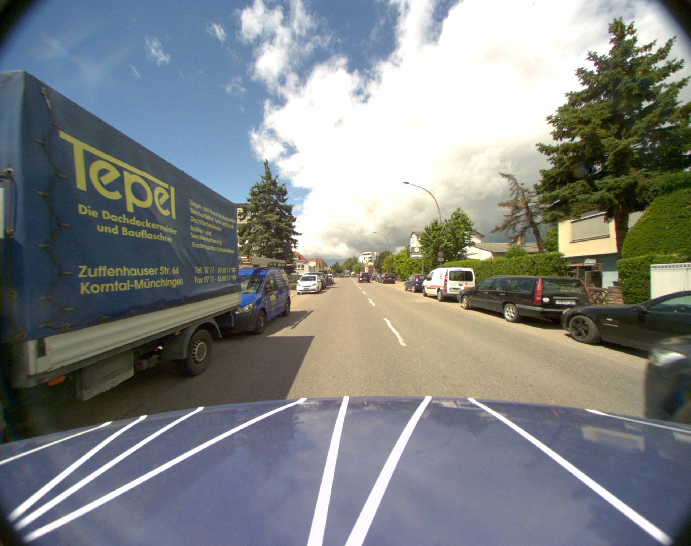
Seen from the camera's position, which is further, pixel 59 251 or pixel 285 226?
pixel 285 226

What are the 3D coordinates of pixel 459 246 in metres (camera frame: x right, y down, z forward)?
(10.16, -2.68, 21.97)

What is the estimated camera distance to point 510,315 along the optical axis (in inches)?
292

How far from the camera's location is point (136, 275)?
101 inches

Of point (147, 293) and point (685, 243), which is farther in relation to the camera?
point (685, 243)

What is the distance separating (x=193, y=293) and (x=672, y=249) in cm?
1155

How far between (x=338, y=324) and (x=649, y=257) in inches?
364

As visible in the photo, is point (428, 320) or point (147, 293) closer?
point (147, 293)

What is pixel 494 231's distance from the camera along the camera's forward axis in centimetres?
1479

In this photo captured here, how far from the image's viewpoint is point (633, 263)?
7.19 meters

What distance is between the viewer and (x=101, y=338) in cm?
220

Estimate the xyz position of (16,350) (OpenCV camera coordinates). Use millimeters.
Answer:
(-2260, 511, 1662)

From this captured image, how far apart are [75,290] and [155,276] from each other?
800 millimetres

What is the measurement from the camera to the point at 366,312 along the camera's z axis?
10.1m

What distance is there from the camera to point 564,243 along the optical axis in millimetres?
20152

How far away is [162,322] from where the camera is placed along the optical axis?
295 cm

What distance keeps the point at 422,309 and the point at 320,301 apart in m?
6.11

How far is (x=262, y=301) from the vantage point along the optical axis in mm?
6568

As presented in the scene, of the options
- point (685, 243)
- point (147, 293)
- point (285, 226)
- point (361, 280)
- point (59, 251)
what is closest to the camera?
point (59, 251)

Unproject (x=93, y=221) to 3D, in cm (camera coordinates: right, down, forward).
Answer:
(-226, -49, 217)

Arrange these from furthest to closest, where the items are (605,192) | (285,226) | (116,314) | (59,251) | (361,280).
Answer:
(361,280) → (285,226) → (605,192) → (116,314) → (59,251)

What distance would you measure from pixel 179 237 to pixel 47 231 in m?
1.52

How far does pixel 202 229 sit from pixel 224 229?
0.81 meters
